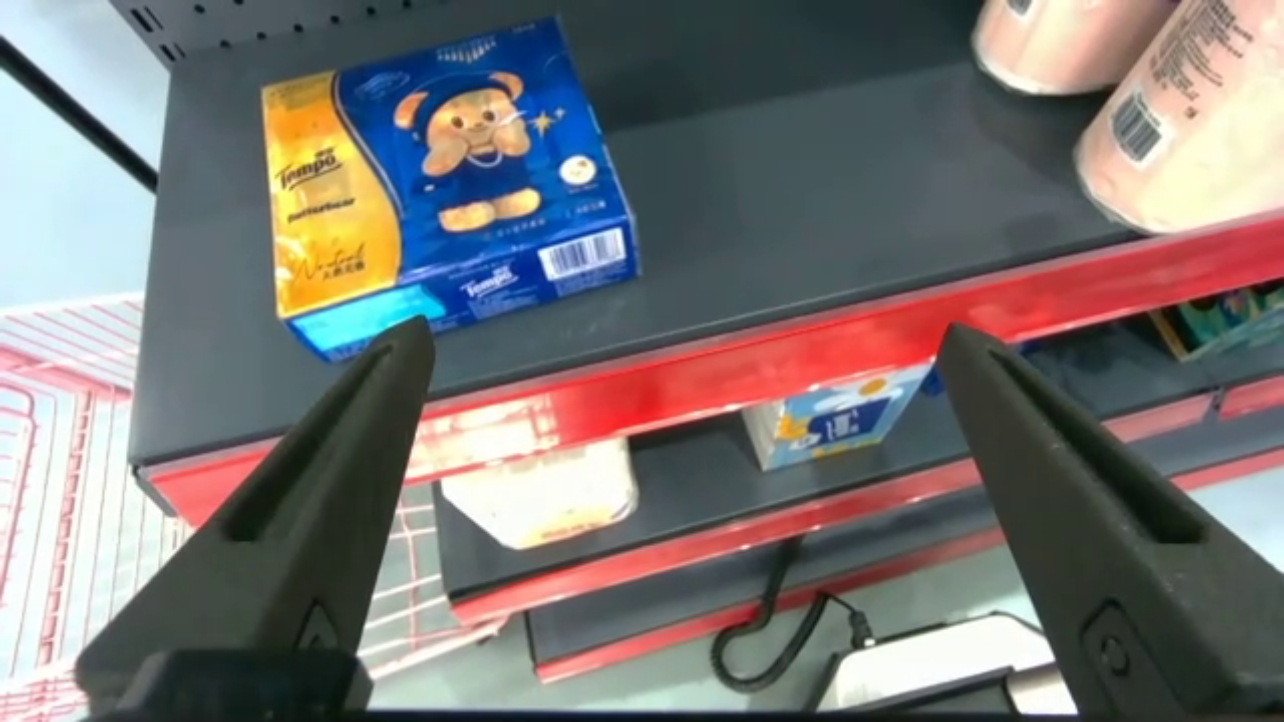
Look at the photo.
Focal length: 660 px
Looking at this photo, what's the depth of the small carton? -> around 62.3 cm
Can the hand, opened 34 cm, get around the blue tissue box? Answer yes or no. -> yes
What's the z-distance of the blue tissue box from the camera? -> around 29.9 cm
